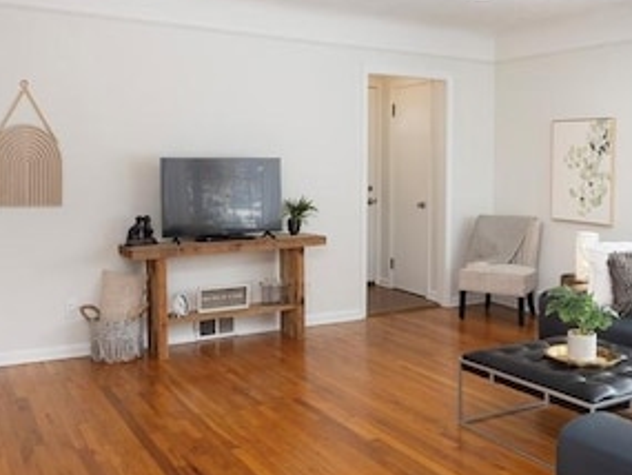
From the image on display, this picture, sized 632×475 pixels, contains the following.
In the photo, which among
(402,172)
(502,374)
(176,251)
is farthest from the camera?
(402,172)

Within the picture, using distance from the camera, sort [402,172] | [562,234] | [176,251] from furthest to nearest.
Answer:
[402,172] > [562,234] > [176,251]

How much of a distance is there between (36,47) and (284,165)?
192 cm

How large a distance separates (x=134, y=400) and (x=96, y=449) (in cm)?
79

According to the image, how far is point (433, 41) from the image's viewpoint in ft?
23.4

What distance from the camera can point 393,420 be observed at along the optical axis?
13.7 feet

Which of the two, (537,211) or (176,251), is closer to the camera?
(176,251)

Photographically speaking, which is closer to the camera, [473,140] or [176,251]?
[176,251]

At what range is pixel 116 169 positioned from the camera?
5962 millimetres

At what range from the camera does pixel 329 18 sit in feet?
21.7

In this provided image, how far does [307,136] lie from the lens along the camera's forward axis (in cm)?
666

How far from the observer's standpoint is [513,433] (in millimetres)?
3855

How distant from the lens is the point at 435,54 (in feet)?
23.6

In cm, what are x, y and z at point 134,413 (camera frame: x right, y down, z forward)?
(-96, 96, 443)

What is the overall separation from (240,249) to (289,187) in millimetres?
893

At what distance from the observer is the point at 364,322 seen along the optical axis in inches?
270

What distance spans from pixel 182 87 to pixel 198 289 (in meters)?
1.49

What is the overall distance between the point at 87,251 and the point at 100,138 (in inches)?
31.1

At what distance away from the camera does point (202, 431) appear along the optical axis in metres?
4.09

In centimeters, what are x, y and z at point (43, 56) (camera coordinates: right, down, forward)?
(-175, -117, 572)

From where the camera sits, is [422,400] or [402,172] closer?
[422,400]

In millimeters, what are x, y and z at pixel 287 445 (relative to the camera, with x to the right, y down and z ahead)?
(-131, 1003, 3853)

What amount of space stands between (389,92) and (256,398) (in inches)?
183
